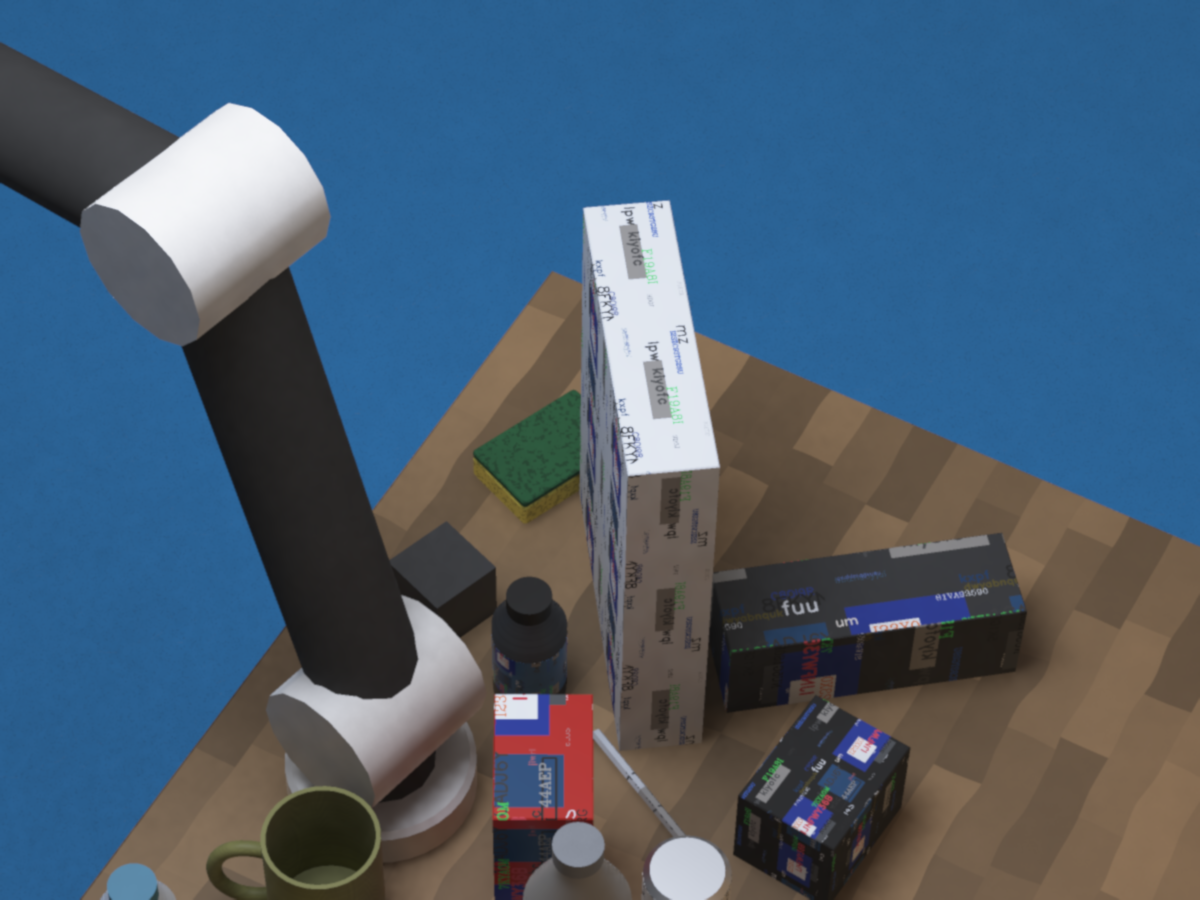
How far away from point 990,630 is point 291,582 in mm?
487

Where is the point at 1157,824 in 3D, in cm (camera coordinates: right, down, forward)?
(36.2, 24.3, 216.4)

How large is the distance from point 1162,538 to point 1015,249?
1182 mm

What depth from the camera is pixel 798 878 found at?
2115mm

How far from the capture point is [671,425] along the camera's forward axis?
1984 mm

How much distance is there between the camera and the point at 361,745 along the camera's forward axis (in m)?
2.04

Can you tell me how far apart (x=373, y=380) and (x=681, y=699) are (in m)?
1.24

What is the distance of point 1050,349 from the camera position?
132.85 inches

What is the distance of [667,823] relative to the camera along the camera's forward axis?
7.061 feet

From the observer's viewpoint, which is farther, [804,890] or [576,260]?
[576,260]

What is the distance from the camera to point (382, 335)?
3375 mm

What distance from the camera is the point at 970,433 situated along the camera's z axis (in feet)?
10.85

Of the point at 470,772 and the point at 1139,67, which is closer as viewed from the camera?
the point at 470,772

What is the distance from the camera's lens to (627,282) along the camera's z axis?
205.4 cm

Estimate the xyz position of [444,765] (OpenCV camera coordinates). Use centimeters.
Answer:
(-10.0, 20.3, 214.4)

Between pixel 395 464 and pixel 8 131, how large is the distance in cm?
139.9

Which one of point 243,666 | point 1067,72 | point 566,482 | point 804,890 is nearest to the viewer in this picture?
point 804,890
